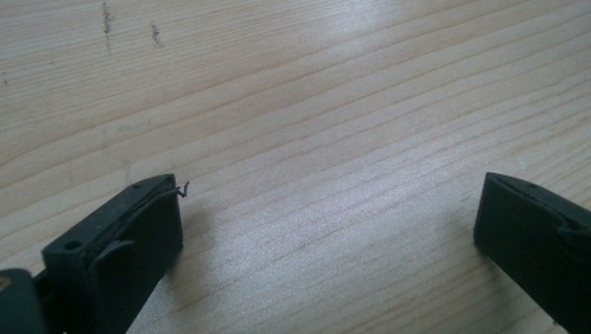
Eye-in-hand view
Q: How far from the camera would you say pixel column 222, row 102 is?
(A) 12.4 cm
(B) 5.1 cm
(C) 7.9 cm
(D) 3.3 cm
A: A
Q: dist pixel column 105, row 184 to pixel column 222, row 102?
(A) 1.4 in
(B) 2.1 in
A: B
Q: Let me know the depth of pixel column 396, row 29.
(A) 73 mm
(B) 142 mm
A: B
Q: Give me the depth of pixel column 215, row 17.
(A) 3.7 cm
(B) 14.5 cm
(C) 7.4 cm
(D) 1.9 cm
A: B
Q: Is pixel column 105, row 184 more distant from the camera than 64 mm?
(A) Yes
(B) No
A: A
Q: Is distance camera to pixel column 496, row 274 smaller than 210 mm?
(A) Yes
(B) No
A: A
